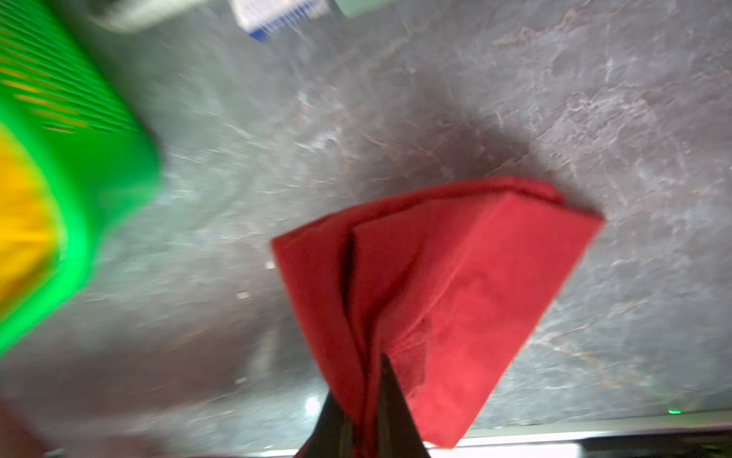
Looking through the camera, the point at (619, 379) is about 23.2 cm away.
Of the two, the point at (68, 98) and the point at (62, 17), the farther is the point at (62, 17).
Comparing how far the point at (488, 355) and the point at (73, 219) are from the camera, the farther is the point at (488, 355).
distance from the point at (68, 98) to the point at (73, 219) is roughly 6.8 cm
The camera's distance to the point at (178, 76) comes out to 18.7 cm.
The point at (427, 135) sits 18.1 cm from the camera.
The point at (427, 135) lies at a distance from the point at (178, 76) of about 18.6 cm.
